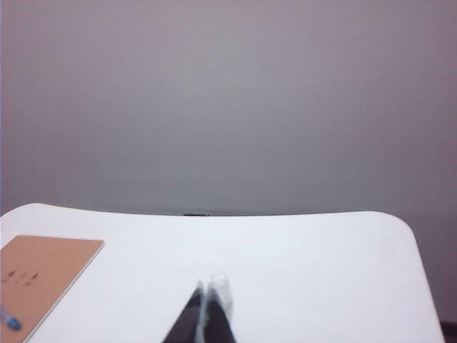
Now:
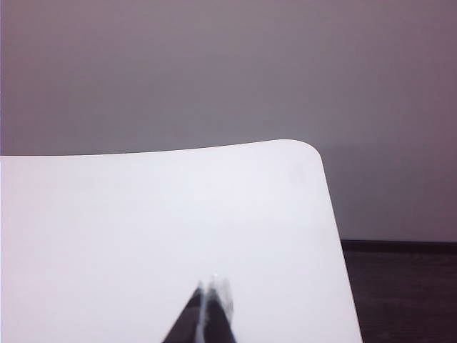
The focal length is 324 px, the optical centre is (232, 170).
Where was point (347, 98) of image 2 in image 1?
[437, 167]
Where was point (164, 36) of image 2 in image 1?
[252, 109]
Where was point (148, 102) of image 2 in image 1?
[231, 165]
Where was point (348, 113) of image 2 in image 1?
[439, 183]
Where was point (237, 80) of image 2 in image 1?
[318, 147]
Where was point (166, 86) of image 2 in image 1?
[250, 152]
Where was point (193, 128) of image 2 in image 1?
[272, 190]
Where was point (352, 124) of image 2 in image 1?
[443, 194]
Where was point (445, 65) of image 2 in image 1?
out of view
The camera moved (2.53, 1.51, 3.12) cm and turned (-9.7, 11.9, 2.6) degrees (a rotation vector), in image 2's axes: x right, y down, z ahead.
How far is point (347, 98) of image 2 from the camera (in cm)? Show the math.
In image 1: (437, 167)
Lens distortion: small
Corrected for the turn = (437, 167) rotated by (9.7, -11.9, -2.6) degrees = (354, 107)
Parallax in y = 107 - 98 = 9 px, too small to triangulate
Depth by eye ≈ 76.1 cm
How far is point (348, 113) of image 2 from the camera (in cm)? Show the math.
In image 1: (439, 183)
Lens distortion: small
Corrected for the turn = (439, 183) rotated by (9.7, -11.9, -2.6) degrees = (355, 122)
Parallax in y = 122 - 113 = 9 px, too small to triangulate
Depth by eye ≈ 78.6 cm
